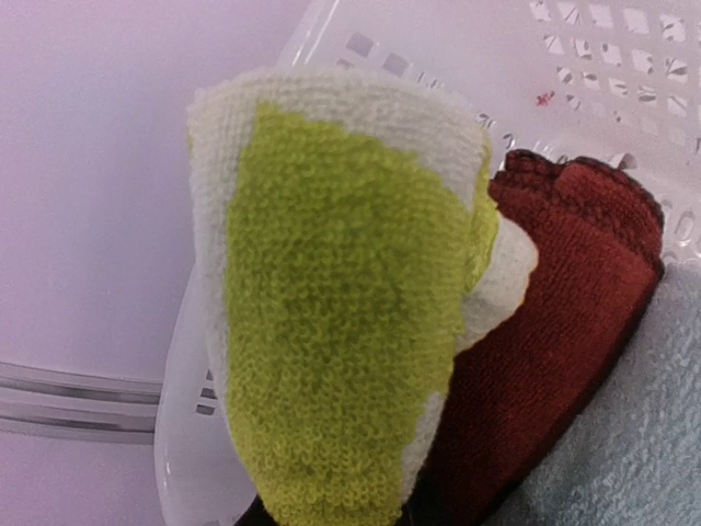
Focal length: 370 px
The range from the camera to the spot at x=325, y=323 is 5.4 centimeters.
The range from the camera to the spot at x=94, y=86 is 13.0 centimeters.
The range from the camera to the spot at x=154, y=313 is 19.8 centimeters.
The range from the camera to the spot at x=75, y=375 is 18.2 centimeters.
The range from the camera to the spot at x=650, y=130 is 8.8 centimeters.
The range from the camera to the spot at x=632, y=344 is 6.6 centimeters.
